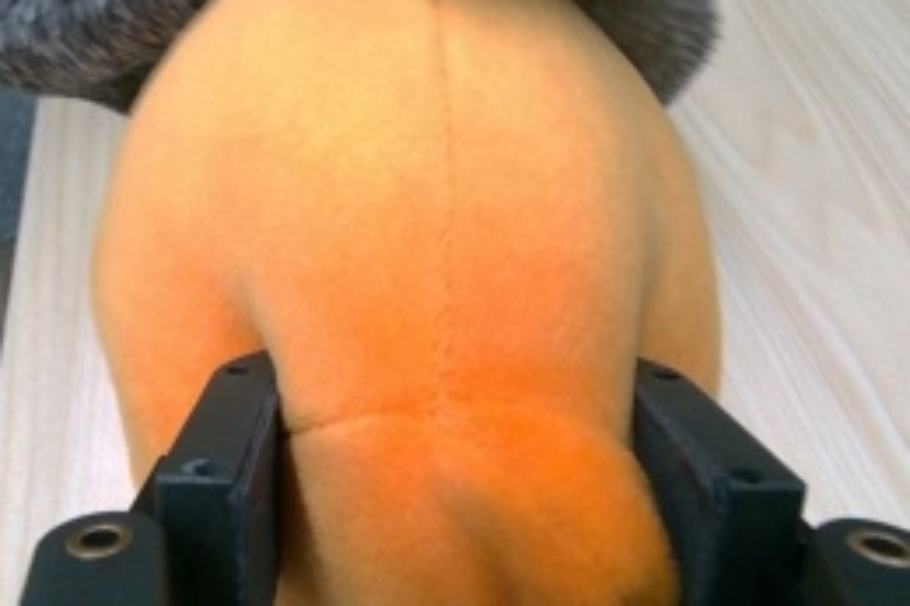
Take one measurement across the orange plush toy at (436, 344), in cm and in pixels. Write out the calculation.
True span ≈ 7.2 cm
Edge pixels: (97, 277), (633, 384)
Apparent span = √((633 − 97)² + (384 − 277)²) = 547 px
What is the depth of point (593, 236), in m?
0.084
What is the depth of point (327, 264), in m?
0.083
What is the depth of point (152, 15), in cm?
13.9
